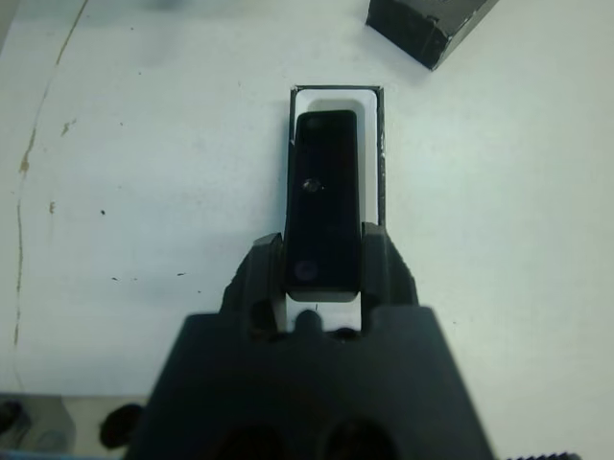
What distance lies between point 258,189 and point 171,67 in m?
0.096

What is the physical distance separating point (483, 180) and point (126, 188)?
0.205 meters

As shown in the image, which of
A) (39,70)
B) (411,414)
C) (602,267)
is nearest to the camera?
(411,414)

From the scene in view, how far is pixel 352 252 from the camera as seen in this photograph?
0.114 metres

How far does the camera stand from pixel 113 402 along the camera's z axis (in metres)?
0.147

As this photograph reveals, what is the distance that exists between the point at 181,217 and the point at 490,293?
17.7cm

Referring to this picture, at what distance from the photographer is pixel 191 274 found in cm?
15.8

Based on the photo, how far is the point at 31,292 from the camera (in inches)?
6.19

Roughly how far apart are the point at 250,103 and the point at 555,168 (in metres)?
0.183

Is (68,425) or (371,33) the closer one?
(68,425)

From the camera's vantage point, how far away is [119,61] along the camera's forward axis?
0.574 ft

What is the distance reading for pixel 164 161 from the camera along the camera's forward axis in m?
0.166

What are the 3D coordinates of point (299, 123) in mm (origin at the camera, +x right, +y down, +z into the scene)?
(-8, -56, 130)

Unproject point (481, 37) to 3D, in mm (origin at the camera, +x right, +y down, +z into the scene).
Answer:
(102, -130, 175)

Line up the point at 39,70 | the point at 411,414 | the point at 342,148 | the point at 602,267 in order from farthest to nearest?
the point at 39,70, the point at 602,267, the point at 342,148, the point at 411,414

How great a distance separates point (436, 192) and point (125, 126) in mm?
188

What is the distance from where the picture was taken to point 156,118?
6.69 inches

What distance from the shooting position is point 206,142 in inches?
6.60

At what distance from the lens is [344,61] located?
17.4cm

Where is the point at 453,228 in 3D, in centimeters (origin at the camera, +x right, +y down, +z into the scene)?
(7.6, -1.0, 15.9)

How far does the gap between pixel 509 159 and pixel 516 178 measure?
0.012 metres

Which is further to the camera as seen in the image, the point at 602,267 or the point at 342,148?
the point at 602,267

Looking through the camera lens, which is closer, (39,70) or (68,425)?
(68,425)
